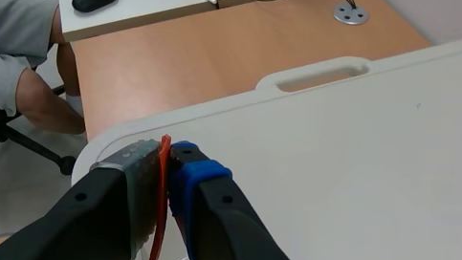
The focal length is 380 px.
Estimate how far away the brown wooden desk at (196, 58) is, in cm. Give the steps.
Real size ~ 68.2 cm
Edges: (81, 90), (390, 6)
Size in pixels = sqrt((390 - 81)**2 + (90 - 6)**2) = 320 px
Distance = focal length * real size / size in pixels = 380 * 68.2 / 320 = 81.0 cm
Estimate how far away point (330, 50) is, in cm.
74.3
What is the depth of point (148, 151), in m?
0.117
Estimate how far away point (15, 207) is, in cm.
131.6
